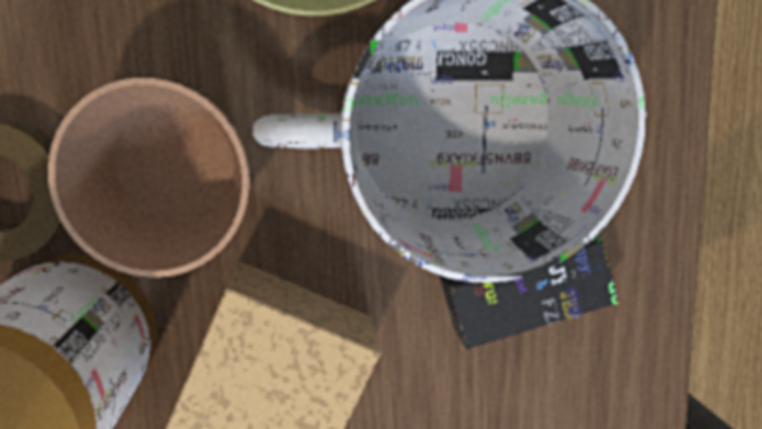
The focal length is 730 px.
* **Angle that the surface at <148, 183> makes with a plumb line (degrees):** 90
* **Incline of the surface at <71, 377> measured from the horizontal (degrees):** 90
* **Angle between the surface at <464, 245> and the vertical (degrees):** 6
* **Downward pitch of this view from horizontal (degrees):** 79
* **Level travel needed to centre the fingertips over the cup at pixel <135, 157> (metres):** 0.079
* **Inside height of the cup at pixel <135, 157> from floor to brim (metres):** 0.051
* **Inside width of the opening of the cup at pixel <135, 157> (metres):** 0.066
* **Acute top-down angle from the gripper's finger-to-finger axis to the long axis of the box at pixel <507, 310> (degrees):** 16
